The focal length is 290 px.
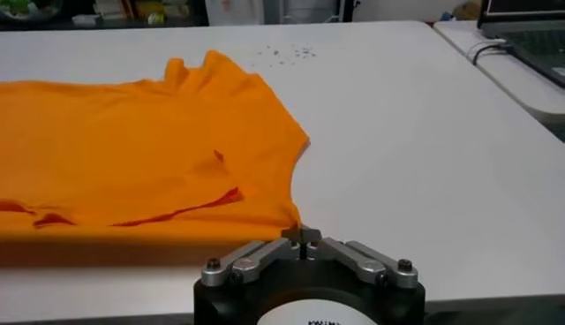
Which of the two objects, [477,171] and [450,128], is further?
[450,128]

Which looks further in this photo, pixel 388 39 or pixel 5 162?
pixel 388 39

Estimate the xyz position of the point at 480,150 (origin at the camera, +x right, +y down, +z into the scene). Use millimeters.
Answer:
(227, -15, 334)

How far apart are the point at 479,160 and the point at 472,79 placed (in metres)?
0.20

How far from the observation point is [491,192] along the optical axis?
28.9 cm

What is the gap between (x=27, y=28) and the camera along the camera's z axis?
1577 millimetres

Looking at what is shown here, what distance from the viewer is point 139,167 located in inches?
12.55

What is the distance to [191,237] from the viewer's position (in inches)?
9.27

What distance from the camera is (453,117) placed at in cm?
38.1

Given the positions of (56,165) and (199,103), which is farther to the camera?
(199,103)

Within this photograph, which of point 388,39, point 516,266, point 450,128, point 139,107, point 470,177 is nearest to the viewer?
point 516,266

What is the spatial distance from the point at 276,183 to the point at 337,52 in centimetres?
34.4

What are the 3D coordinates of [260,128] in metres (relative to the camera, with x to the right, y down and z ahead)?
(-0.032, -0.045, 0.367)

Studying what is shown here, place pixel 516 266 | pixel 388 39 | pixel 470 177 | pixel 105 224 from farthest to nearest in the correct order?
pixel 388 39
pixel 470 177
pixel 105 224
pixel 516 266

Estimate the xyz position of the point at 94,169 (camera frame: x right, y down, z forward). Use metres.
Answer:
(-0.211, 0.006, 0.317)

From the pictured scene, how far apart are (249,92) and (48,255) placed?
0.30 meters

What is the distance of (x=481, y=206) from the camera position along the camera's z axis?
0.28 meters

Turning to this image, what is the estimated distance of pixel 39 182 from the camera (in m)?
0.30

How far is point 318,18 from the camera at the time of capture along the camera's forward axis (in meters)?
1.91

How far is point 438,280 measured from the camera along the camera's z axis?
0.741ft

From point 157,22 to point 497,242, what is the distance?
1.85 m

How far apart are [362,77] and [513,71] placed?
248 millimetres

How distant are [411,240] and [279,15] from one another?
5.878 feet
